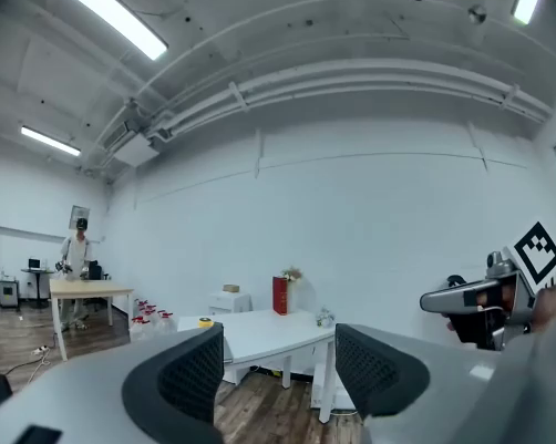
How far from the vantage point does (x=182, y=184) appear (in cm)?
230.7

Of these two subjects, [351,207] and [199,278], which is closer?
[351,207]

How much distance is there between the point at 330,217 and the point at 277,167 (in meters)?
0.795

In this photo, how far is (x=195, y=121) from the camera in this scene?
6.081ft

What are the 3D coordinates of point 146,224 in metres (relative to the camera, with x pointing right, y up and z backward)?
(-2.212, 0.010, -2.448)

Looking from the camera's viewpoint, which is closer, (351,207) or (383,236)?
(383,236)

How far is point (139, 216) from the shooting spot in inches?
102.44

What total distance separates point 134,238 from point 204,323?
2.784m

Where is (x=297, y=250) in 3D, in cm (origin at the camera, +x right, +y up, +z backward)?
(17.7, -26.3, -151.1)

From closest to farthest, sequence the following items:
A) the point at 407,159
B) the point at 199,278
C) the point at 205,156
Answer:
the point at 407,159
the point at 199,278
the point at 205,156

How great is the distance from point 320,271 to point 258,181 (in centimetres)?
115.2

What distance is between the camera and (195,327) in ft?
2.636

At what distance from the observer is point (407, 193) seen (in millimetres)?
1295

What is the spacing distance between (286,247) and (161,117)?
245.7 cm

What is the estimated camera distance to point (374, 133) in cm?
152.6

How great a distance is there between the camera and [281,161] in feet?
5.910

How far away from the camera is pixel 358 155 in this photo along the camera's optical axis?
5.021 feet

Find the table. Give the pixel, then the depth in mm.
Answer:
[261,338], 721 mm
